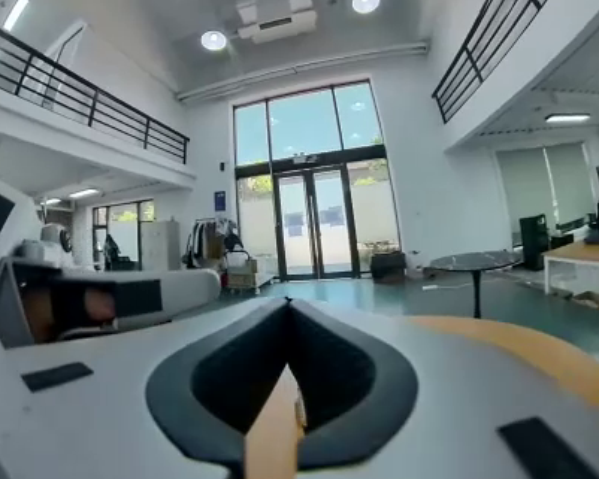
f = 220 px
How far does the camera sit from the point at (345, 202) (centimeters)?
427.4 centimeters
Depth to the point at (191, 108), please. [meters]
4.519 meters
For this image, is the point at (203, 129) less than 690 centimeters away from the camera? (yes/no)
yes
